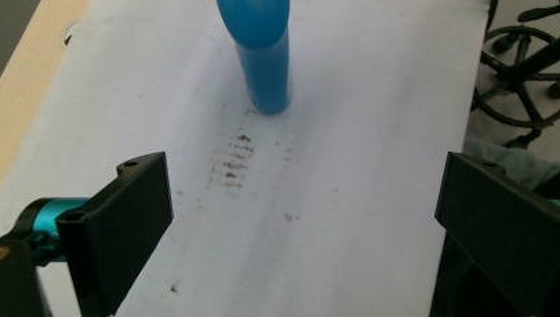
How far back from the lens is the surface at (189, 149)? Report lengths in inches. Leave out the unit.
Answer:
13.8
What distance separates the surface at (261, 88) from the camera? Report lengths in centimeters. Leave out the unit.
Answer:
28.2
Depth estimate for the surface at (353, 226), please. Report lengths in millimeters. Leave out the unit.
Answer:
323
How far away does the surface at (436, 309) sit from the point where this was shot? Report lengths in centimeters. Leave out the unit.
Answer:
41.3
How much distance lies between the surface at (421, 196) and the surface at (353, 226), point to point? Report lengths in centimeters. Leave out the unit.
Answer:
8.1
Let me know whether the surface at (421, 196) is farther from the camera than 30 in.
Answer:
No
